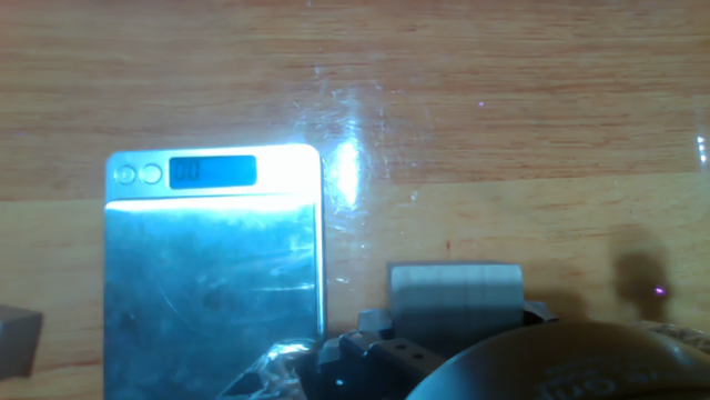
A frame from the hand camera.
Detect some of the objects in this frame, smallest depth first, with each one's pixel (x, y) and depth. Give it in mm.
1. gray box: [20, 329]; 239 mm
2. silver digital scale: [214, 257]; 242 mm

